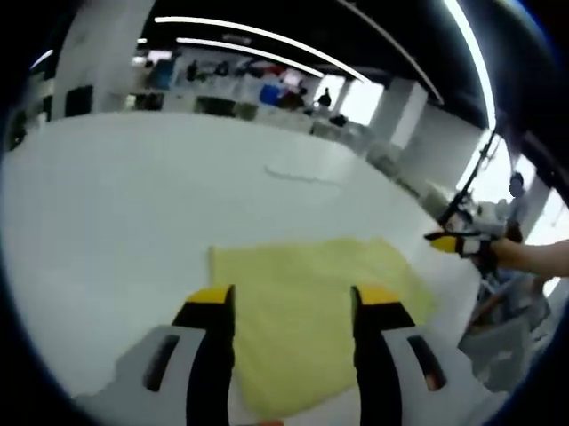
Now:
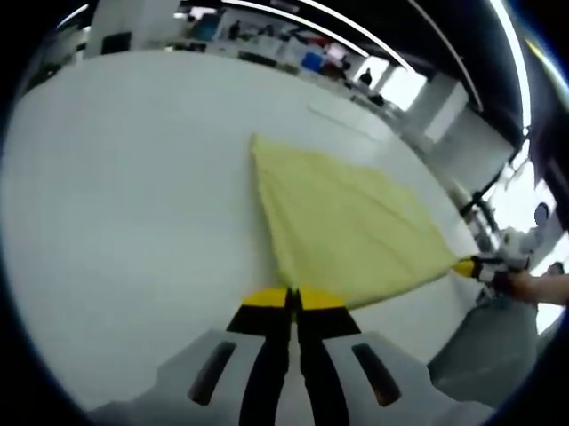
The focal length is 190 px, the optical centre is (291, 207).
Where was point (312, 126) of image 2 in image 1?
[271, 199]
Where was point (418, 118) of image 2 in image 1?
[382, 127]
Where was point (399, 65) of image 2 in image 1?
[355, 78]
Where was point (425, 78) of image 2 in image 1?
[382, 86]
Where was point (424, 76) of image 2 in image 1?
[381, 84]
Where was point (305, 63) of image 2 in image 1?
[262, 98]
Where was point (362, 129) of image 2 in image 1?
[326, 173]
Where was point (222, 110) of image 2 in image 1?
[175, 210]
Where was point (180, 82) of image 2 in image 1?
[132, 170]
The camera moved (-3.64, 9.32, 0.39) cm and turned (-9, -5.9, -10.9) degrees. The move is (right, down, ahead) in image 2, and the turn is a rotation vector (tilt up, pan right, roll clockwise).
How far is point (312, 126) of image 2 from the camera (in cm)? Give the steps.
In image 1: (271, 199)
Lens distortion: too large to triangulate
Depth by eye: about 37.8 cm
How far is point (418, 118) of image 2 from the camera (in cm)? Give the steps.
In image 1: (382, 127)
Lens distortion: too large to triangulate
Depth by eye: about 335.2 cm
